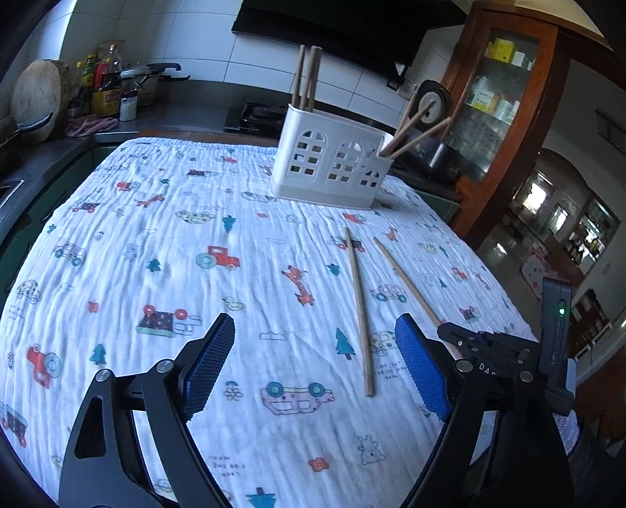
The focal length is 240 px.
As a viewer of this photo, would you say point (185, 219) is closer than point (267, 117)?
Yes

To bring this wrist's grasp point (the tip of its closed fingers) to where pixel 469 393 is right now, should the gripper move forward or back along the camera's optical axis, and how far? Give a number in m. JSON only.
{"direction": "back", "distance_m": 0.076}

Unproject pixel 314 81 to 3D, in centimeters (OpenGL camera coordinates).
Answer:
(-0.1, 21.7, -25.1)

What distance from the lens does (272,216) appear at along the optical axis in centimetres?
32.5

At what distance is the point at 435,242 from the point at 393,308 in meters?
0.25

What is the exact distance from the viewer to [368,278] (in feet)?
0.95

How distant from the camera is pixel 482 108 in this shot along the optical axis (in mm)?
935

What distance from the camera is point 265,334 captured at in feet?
0.63

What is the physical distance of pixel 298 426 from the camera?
0.460 ft

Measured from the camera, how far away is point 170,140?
17.32 inches

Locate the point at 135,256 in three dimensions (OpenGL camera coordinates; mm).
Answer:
(-187, -4, -198)

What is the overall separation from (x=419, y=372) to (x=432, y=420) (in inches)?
5.77

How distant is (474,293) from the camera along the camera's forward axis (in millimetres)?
347

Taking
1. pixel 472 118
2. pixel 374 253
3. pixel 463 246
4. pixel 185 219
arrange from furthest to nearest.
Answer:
pixel 472 118 > pixel 463 246 > pixel 374 253 > pixel 185 219

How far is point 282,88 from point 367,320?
45.82 inches

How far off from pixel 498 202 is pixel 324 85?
42.93 inches

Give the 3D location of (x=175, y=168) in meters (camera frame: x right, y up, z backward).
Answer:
(-0.247, 0.148, -0.355)

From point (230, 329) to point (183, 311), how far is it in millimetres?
106

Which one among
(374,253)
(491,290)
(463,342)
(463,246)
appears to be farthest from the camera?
(463,246)

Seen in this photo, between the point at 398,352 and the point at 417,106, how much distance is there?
127.0 centimetres

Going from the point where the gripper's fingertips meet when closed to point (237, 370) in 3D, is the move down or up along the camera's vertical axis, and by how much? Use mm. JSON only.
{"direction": "down", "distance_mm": 54}

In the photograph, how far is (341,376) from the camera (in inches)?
7.22

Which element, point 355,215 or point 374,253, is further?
point 355,215

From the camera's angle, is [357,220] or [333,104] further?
[333,104]

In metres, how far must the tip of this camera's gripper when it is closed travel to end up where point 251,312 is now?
0.10

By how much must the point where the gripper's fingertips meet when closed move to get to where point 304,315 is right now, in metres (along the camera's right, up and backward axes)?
(-0.010, -0.025, -0.090)

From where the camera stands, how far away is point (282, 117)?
2.713 ft
